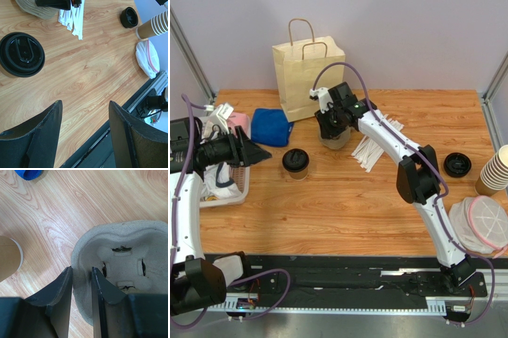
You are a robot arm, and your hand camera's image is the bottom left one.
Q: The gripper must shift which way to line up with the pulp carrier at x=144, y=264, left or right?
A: right
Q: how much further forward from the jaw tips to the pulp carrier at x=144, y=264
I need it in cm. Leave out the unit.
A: 1.7
